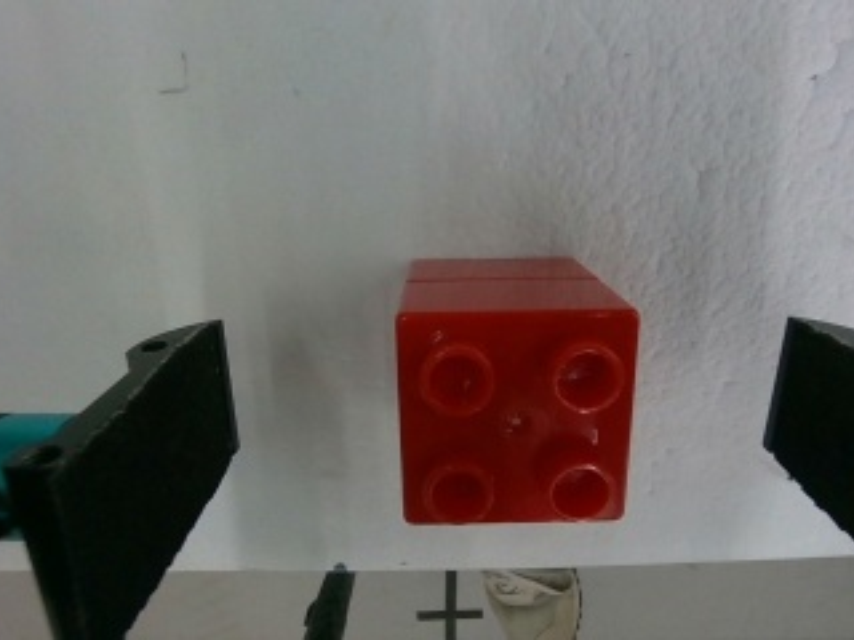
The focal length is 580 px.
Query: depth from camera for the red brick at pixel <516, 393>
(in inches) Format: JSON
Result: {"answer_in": 3.0}
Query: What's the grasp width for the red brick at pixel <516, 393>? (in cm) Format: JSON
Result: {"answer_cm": 3.1}
